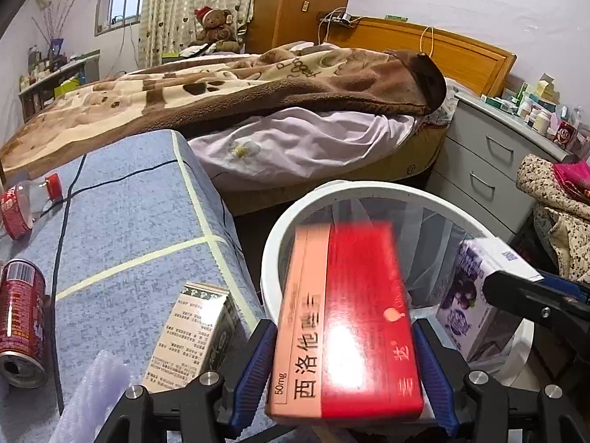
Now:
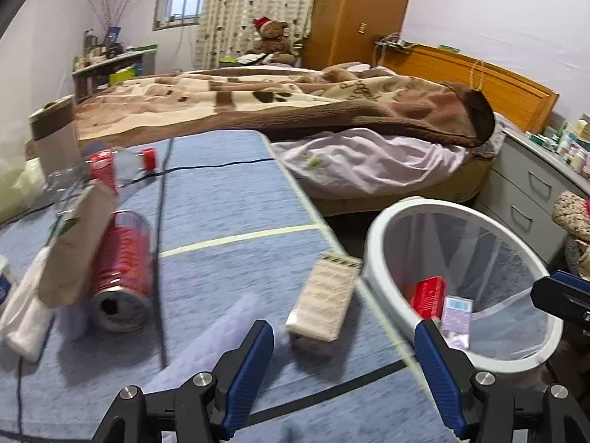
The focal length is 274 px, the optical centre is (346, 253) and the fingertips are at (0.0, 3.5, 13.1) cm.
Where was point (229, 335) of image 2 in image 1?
[88, 402]
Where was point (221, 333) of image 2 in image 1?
[82, 398]
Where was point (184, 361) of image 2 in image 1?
[60, 428]
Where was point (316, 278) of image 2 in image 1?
[174, 322]
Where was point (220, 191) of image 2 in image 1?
[114, 210]
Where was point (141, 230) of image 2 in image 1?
[29, 279]
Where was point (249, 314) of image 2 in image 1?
[103, 376]
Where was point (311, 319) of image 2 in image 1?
[164, 380]
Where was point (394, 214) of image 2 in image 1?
[306, 205]
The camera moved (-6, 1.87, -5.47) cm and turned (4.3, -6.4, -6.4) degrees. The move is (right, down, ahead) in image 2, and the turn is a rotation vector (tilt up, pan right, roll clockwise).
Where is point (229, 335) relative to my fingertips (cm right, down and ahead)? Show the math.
Match in image 1: (88, 402)
Lens distortion: too large to triangulate
Depth ≈ 13.9 cm
Right of the camera ≈ -6.6 cm
Down from the camera ≈ 4.6 cm
From the fingertips = (right, down, depth) - fingertips = (-6.6, 4.6, 13.9) - (0.0, 3.5, 13.1) = (-6.6, 1.1, 0.8) cm
Would the fingertips close on that exact spot? no
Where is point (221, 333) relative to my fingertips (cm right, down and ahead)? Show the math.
Match in image 1: (82, 398)
Lens distortion: too large to triangulate
Depth ≈ 13.9 cm
Right of the camera ≈ -7.1 cm
Down from the camera ≈ 4.5 cm
From the fingertips = (right, down, depth) - fingertips = (-7.1, 4.5, 13.9) - (0.0, 3.5, 13.1) = (-7.1, 1.0, 0.8) cm
Would the fingertips close on that exact spot? no
